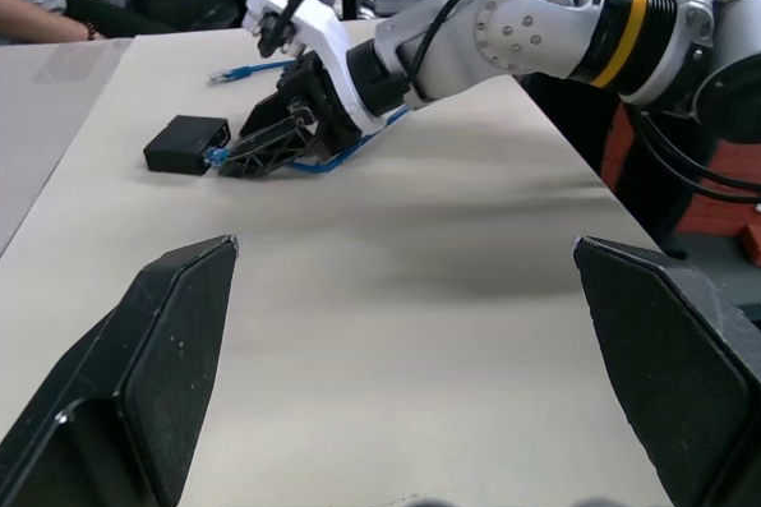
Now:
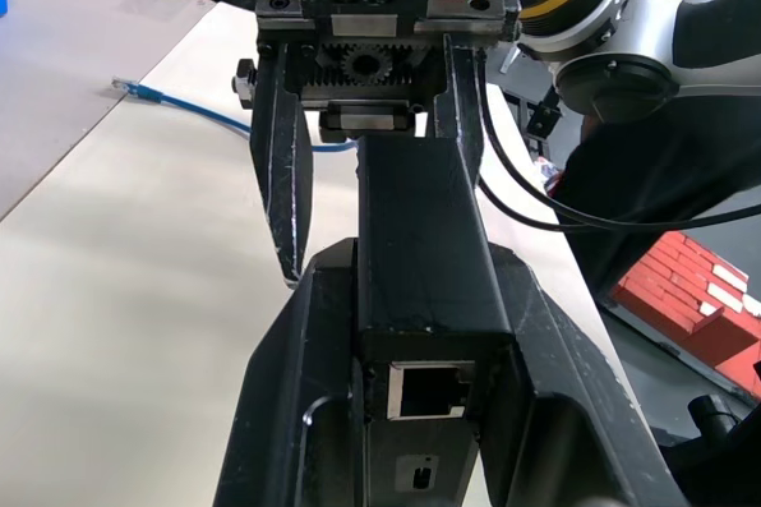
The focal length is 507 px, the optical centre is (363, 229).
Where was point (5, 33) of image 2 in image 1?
out of view
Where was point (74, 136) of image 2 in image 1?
[2, 238]
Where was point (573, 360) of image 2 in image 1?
on the gripper
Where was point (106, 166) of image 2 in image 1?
[41, 260]
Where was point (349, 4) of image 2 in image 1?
moved
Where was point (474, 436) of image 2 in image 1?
on the gripper
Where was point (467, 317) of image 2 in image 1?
on the gripper
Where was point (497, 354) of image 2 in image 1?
on the gripper
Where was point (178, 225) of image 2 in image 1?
hidden
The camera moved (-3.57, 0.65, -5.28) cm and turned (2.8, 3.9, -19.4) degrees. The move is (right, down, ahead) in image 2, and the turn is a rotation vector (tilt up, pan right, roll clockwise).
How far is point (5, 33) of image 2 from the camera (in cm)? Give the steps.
In image 1: out of view, so can't triangulate
Estimated depth ≈ 43.0 cm
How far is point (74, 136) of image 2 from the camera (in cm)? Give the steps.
In image 1: (2, 238)
Lens distortion: small
With the camera's turn undone = (2, 238) rotated by (-2.8, -3.9, 19.4) degrees = (-36, 131)
Shift in x = -36 - 74 = -110 px
Pixels from centre = -36 - 363 = -399 px
Depth = (focal length · move right - pixels from centre · move ahead) / shift = (507 · (-3.57) - (-399) · (-5.28)) / (-110) = (-1809.99 - 2106.72) / (-110) = -3916.71 / (-110) = 35.6 cm
